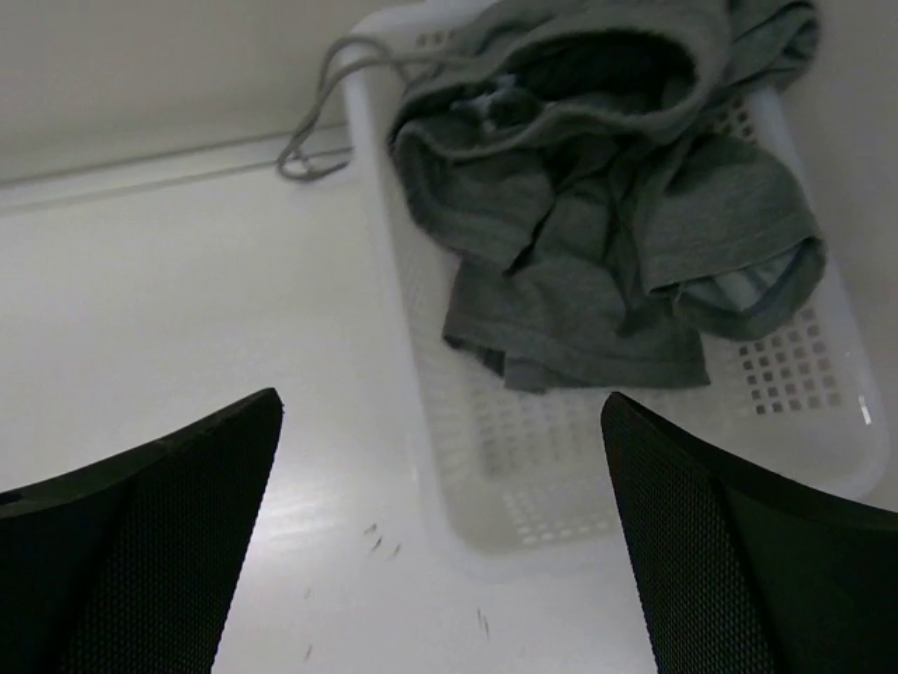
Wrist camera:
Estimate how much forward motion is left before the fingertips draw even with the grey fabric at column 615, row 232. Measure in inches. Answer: 9
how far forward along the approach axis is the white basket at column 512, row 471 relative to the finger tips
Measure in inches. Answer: 4
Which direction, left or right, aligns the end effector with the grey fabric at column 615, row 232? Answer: right
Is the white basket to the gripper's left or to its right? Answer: right
